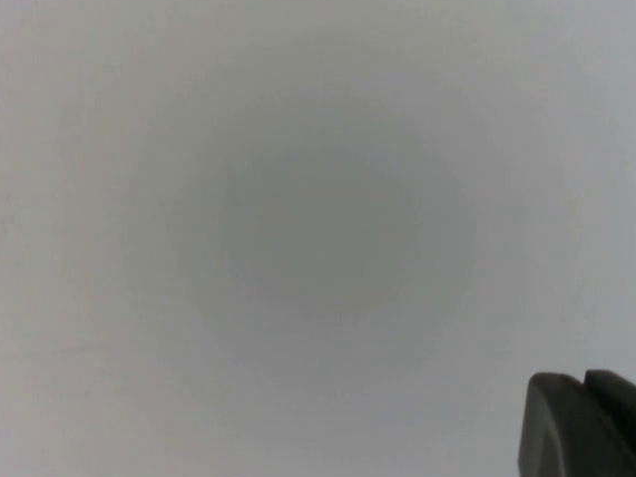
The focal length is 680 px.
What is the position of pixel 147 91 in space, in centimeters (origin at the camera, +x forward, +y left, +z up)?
(42.0, 10.5, 9.0)

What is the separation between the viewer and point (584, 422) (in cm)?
9.1

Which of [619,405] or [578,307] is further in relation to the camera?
[578,307]

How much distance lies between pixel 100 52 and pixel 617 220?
345 mm

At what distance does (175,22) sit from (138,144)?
7.7 cm

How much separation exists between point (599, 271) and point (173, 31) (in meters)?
0.314

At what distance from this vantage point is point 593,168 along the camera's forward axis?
44.4cm

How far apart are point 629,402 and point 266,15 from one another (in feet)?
1.195

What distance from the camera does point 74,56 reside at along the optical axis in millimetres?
414

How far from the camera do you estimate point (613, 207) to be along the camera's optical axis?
0.448 m

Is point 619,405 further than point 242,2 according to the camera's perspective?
No

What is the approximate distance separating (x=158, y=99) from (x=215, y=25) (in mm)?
57

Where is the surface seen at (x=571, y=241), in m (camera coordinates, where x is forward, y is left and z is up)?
(0.450, -0.167, -0.002)

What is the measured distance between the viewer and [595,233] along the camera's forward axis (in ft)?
1.476

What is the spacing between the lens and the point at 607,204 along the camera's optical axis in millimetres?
448

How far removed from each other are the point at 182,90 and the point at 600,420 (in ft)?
1.212

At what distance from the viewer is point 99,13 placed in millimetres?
411

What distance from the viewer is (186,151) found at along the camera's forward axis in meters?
0.427

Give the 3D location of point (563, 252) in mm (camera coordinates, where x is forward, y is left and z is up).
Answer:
(451, -162, -9)

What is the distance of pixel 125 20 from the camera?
1.354 feet
